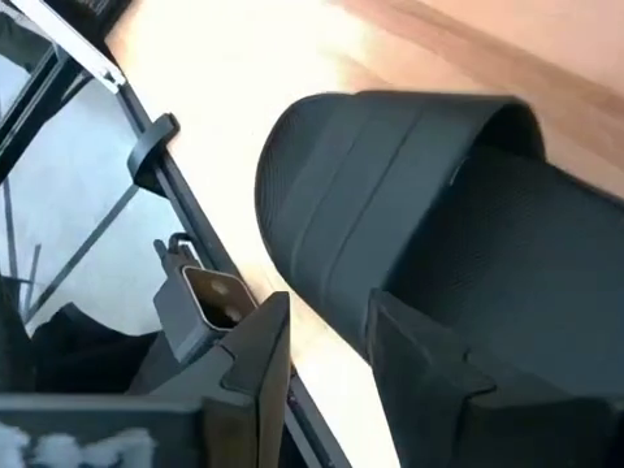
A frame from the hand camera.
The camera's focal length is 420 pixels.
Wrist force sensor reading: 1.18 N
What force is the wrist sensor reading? 1.18 N
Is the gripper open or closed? The gripper is open.
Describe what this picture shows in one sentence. A dark slide sandal lies on a light wooden surface in front of a gripper's two jaws, with a metal frame and some dark items beyond the edge on the left.
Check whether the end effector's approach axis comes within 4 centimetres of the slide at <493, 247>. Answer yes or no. no
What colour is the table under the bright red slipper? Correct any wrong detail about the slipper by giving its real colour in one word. Black
